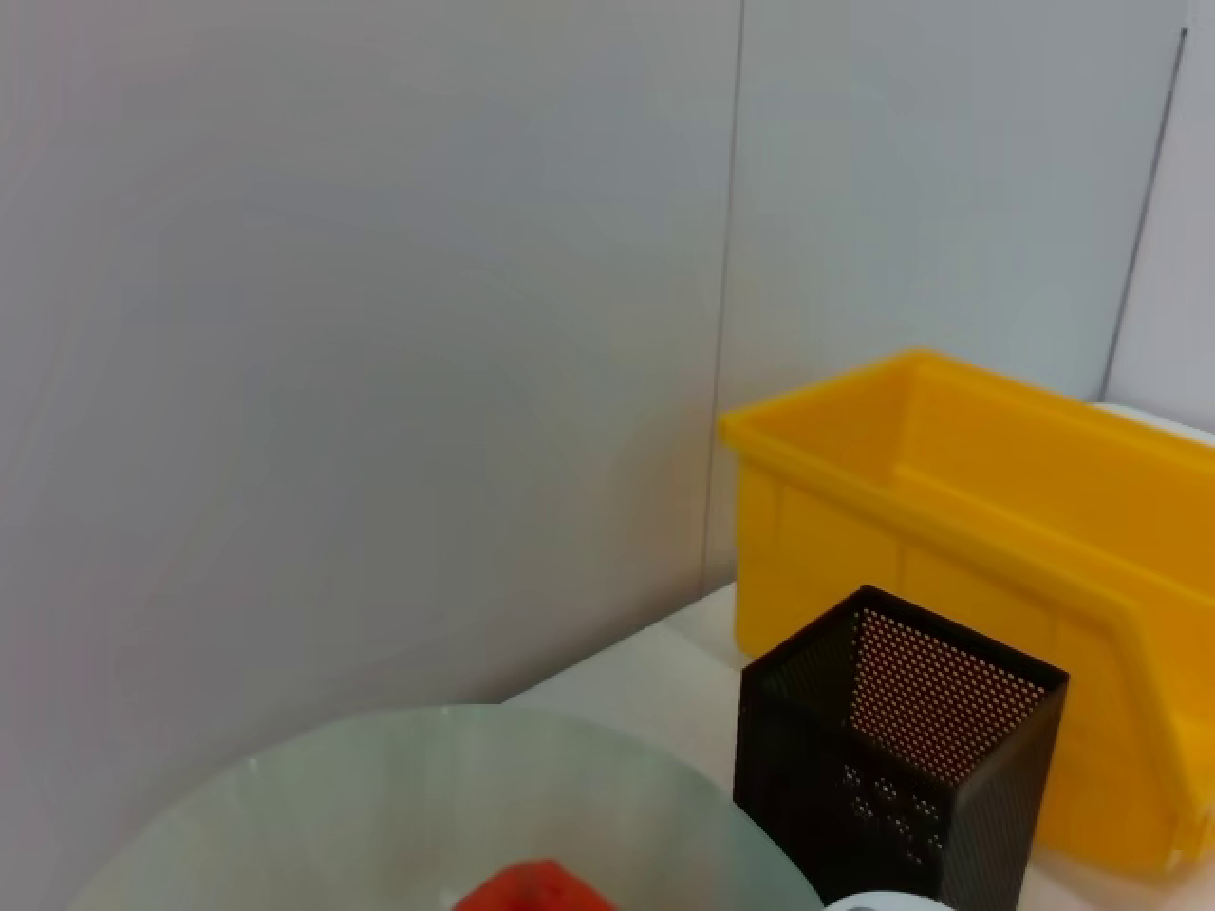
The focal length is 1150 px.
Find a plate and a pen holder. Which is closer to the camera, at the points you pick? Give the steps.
Plate: pixel (380, 817), depth ≈ 39.8 cm
Pen holder: pixel (893, 760), depth ≈ 31.5 cm
Comparison: 31.5 < 39.8
Closer: pen holder
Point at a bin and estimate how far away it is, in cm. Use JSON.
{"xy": [986, 570], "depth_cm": 40.9}
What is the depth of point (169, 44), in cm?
33.4
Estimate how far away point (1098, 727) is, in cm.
39.5
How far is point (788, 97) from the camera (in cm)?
51.4
